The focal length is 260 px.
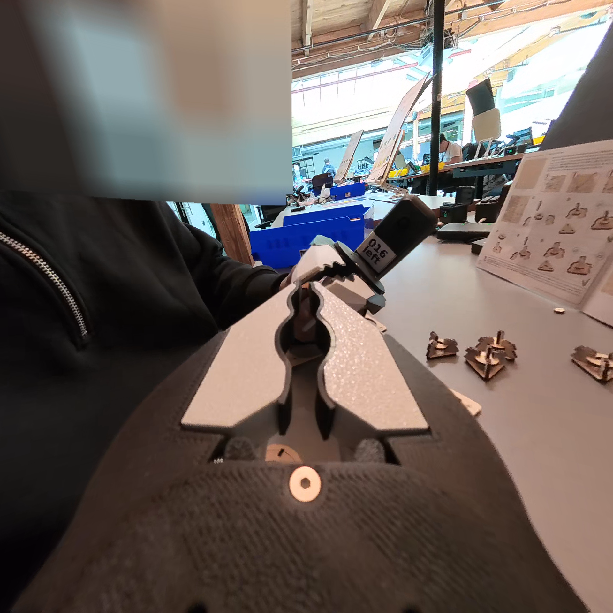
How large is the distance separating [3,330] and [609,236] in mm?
510

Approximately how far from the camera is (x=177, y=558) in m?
0.041

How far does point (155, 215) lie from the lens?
0.305 m

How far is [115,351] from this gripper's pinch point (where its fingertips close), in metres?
0.188

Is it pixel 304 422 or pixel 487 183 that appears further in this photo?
pixel 487 183

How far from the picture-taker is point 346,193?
2.069m

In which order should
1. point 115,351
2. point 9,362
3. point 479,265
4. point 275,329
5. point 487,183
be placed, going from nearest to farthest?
point 275,329 → point 9,362 → point 115,351 → point 479,265 → point 487,183

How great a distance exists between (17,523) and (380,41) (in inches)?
281.97

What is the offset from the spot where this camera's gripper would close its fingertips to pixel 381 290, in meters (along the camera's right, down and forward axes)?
(0.074, -0.001, 0.103)

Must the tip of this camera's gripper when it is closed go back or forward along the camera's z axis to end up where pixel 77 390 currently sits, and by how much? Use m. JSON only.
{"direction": "forward", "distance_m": 0.031}

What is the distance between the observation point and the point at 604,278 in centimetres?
26.2

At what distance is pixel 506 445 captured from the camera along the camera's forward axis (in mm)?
172

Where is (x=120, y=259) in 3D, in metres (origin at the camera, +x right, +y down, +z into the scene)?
(-0.181, -0.046, 0.250)

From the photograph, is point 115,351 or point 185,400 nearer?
point 185,400

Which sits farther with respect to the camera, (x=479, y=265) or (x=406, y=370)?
(x=479, y=265)

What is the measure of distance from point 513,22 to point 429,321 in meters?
7.224

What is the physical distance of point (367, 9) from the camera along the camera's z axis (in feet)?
14.353

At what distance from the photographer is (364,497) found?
0.157ft

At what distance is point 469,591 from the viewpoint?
3.8 centimetres

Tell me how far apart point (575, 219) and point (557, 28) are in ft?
23.472

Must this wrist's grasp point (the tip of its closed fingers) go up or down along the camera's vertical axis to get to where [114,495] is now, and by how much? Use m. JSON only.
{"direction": "down", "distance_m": 0.052}

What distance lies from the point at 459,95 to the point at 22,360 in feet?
22.320

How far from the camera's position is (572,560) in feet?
0.395

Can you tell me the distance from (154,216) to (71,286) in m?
0.144

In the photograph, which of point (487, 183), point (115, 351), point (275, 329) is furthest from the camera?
point (487, 183)

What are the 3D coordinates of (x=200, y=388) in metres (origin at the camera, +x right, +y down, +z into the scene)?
(-0.030, 0.023, 0.073)

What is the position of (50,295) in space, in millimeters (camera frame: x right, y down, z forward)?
(-179, -8, 180)
